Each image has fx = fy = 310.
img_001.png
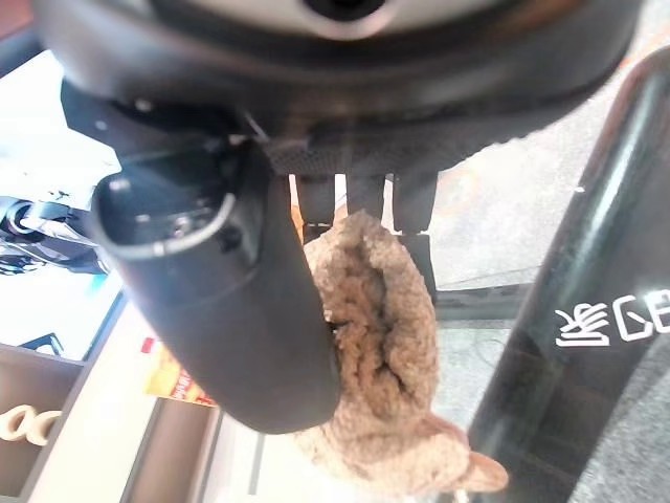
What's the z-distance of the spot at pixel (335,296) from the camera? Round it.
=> 8 cm
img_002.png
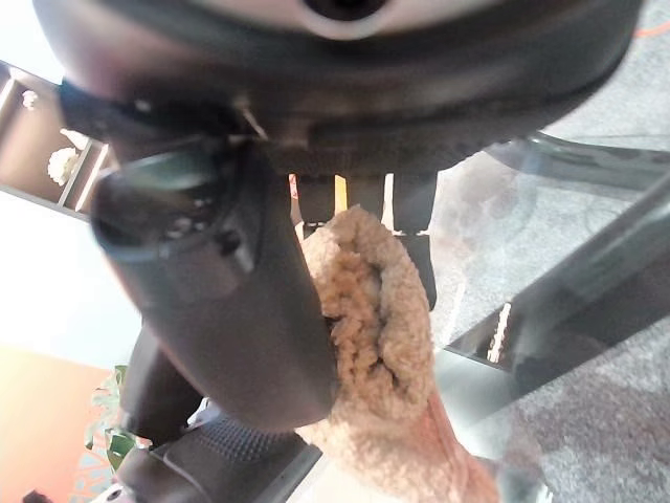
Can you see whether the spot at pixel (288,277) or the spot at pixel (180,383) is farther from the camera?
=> the spot at pixel (180,383)
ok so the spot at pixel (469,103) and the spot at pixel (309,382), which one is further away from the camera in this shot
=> the spot at pixel (309,382)
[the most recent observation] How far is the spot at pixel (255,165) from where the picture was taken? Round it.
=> 5 cm
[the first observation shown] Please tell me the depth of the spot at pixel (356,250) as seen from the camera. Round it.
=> 9 cm
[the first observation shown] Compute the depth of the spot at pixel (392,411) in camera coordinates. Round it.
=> 8 cm
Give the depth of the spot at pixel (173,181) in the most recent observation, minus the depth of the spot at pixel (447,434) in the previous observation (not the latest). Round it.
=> -4 cm
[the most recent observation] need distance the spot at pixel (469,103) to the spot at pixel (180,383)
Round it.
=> 18 cm
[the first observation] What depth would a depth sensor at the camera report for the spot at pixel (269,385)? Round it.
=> 7 cm
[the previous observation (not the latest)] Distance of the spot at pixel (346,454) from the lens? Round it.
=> 9 cm
